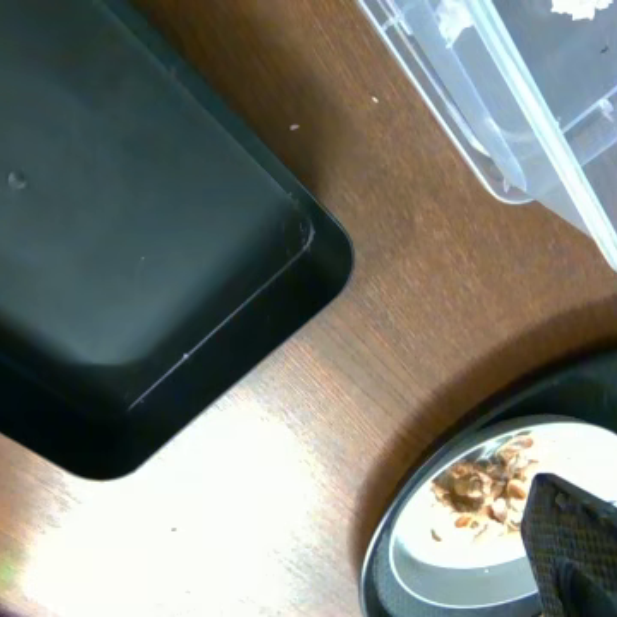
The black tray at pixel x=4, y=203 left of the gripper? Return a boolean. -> True
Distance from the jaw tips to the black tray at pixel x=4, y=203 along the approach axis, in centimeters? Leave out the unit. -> 18.0
